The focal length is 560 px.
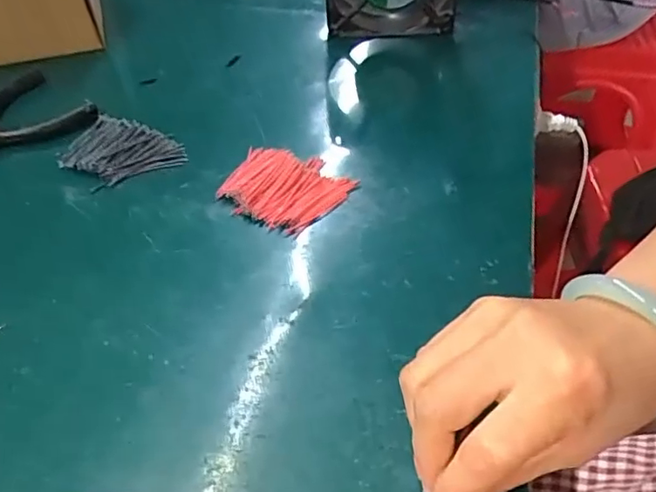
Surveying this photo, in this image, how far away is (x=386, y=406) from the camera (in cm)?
28.8

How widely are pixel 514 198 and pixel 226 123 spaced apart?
24.2 cm

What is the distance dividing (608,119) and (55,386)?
4.766 feet

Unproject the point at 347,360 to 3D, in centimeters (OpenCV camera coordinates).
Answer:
(1.1, 6.2, 30.6)

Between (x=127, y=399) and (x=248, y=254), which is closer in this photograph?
(x=127, y=399)

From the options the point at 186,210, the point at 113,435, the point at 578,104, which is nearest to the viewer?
the point at 113,435

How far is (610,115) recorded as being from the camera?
4.607ft

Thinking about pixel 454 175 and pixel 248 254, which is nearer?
pixel 248 254

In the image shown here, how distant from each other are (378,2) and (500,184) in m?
0.232

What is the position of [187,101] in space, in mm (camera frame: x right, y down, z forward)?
(-124, -127, 491)

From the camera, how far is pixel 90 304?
1.113 feet

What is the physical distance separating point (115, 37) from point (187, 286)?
0.316 metres

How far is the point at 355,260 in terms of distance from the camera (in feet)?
1.161

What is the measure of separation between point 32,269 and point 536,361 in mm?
306

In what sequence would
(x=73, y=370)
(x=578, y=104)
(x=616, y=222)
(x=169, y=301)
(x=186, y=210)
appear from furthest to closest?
(x=578, y=104), (x=616, y=222), (x=186, y=210), (x=169, y=301), (x=73, y=370)

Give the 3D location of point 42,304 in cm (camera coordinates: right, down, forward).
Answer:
(-17.4, 3.5, 34.0)

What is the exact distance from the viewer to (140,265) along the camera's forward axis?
0.358 metres

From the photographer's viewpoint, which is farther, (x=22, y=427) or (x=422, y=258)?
(x=422, y=258)

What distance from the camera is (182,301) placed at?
1.107 feet

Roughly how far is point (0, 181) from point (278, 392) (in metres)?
0.274

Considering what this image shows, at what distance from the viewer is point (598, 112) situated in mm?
1395

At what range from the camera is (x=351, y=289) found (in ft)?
1.106

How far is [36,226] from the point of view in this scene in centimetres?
38.1
